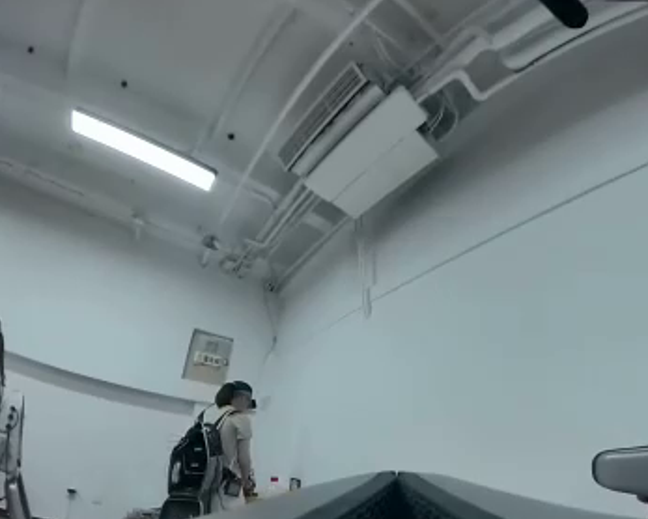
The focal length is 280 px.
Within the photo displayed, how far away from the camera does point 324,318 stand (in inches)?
101.65

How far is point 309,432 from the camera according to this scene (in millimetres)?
2034

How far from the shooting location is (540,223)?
1.180m

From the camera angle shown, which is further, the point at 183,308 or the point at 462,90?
the point at 183,308

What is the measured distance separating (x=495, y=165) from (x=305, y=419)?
2423mm

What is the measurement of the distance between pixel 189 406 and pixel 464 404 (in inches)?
111.10

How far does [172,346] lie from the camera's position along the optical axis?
9.479 ft

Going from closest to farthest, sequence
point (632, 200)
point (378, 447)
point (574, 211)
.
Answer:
point (632, 200), point (574, 211), point (378, 447)

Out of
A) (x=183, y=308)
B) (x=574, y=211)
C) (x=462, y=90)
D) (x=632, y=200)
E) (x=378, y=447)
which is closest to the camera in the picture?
(x=632, y=200)

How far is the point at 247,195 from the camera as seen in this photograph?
2.990m

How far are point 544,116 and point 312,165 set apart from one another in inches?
64.10

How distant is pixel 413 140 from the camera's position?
71.79 inches

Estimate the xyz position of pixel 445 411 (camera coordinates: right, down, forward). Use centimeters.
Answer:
(57.4, 73.1, 113.7)

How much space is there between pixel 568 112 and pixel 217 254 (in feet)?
11.845

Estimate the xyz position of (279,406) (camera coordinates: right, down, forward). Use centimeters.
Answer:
(-51.1, 144.6, 264.0)

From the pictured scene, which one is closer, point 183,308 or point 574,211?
point 574,211

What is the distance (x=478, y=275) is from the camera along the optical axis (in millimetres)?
1365

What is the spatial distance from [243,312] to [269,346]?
52.3cm

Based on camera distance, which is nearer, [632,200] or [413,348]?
[632,200]

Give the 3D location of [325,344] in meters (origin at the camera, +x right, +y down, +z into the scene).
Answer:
(0.000, 0.721, 2.366)

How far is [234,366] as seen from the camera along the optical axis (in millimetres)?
3114

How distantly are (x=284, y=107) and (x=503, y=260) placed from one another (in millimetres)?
1658

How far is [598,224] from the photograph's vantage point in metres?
0.912
